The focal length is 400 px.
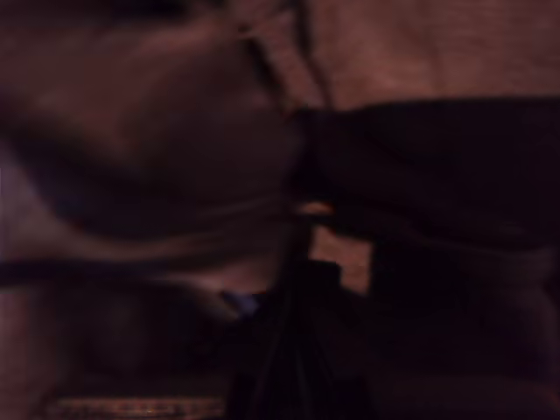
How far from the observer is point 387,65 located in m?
0.122

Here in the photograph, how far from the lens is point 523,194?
0.360ft

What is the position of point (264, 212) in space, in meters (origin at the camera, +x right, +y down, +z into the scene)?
(-0.007, 0.001, 0.134)

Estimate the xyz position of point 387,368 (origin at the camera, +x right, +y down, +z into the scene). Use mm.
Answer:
(20, 32, 80)

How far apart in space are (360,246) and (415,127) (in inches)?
1.59

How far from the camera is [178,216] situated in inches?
5.50

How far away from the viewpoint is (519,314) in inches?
4.32

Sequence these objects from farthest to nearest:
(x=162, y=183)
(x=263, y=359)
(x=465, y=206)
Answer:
(x=162, y=183)
(x=465, y=206)
(x=263, y=359)

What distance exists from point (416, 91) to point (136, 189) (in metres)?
0.098

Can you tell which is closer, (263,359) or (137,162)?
(263,359)

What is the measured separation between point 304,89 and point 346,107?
0.048 ft

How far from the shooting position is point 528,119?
11.0 cm

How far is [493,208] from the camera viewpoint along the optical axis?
0.112m

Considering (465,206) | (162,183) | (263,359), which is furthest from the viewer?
(162,183)

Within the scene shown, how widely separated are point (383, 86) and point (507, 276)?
6.6cm

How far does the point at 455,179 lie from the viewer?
11.6cm

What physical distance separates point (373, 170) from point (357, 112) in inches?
0.75

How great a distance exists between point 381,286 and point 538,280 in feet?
0.138

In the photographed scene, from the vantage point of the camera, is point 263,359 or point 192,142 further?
point 192,142

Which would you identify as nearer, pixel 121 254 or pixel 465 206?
pixel 465 206

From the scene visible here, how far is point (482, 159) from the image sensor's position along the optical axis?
0.372 feet

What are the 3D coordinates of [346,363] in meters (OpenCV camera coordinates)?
(0.013, 0.032, 0.082)

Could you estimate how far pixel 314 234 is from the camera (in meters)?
0.132
